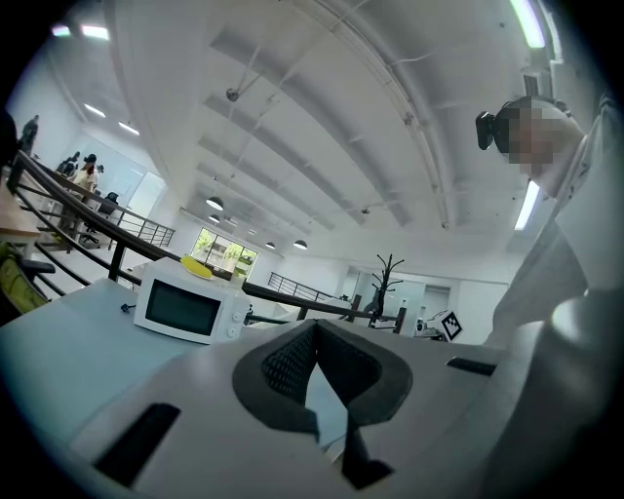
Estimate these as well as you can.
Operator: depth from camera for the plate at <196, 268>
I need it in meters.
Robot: 0.561m
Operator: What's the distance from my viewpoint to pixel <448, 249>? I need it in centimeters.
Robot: 289.1cm
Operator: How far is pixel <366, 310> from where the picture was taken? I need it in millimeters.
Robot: 1411mm
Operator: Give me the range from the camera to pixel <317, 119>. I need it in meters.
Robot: 1.911m
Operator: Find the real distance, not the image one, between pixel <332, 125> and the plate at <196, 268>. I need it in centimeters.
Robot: 279.6cm
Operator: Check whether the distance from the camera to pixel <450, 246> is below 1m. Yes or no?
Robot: no
